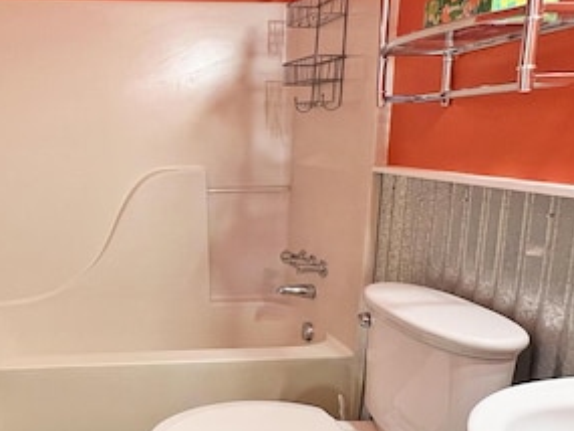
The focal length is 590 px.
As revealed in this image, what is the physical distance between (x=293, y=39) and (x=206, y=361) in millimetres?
1423

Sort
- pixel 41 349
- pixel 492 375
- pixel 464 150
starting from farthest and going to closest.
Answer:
pixel 41 349 > pixel 464 150 > pixel 492 375

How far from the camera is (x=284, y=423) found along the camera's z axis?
144 cm

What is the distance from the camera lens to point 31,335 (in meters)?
2.41

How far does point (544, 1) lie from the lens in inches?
40.0

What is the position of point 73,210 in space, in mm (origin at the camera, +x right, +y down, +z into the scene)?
(-934, -21, 2540)

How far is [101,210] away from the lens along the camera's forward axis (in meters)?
2.56

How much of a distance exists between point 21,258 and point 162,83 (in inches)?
38.3

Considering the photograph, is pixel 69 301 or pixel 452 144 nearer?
pixel 452 144

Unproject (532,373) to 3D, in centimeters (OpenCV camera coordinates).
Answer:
(53, 34, 130)

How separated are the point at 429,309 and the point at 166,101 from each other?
1636 mm

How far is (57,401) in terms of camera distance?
1.91 m

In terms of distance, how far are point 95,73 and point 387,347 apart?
1.76 meters

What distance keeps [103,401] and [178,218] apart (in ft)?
2.87

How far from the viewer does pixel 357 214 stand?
6.50 ft

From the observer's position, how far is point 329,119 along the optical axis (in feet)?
7.39

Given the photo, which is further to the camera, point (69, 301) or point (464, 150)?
point (69, 301)

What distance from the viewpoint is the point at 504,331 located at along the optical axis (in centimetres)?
123

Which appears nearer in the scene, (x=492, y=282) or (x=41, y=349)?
(x=492, y=282)

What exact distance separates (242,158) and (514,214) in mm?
1507

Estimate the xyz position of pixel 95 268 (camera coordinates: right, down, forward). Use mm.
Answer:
(-818, 228, 2483)

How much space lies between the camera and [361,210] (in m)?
1.95

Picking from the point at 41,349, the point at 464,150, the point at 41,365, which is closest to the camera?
the point at 464,150
